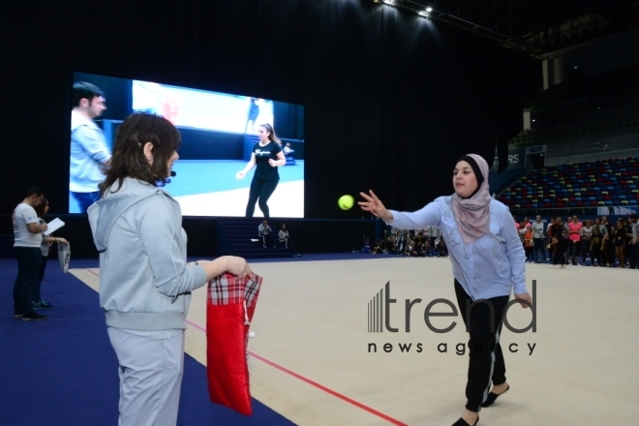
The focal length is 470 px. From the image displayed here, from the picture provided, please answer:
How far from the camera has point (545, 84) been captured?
29.2 m

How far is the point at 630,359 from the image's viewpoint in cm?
398

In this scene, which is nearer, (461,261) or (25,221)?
(461,261)

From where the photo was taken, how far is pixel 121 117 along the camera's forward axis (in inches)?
543

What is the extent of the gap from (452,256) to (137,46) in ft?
50.0

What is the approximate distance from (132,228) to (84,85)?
1403cm

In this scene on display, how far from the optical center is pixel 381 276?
1024cm

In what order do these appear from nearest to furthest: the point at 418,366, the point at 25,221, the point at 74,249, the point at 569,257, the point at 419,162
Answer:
the point at 418,366 → the point at 25,221 → the point at 74,249 → the point at 569,257 → the point at 419,162

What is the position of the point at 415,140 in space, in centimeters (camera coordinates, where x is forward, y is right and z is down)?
(2186, 444, -333)

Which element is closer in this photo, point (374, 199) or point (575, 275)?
point (374, 199)

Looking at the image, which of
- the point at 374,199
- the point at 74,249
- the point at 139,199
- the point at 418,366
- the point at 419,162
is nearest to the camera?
the point at 139,199

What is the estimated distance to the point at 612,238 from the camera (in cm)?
1400

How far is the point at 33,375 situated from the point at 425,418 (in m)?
2.76

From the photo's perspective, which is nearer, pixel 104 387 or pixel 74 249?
pixel 104 387

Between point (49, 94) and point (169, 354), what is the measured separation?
15054 millimetres

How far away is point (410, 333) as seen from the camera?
491 centimetres

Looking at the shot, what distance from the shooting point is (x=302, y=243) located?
18719mm

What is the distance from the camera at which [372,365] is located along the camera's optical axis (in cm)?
380

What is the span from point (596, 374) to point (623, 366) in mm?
384

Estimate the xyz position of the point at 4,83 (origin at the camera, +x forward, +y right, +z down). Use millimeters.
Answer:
(13367, -8890, -3646)

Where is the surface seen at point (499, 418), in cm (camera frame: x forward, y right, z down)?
(276, 105, 120)

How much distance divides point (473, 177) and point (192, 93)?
538 inches

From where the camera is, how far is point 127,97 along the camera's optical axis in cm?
1398
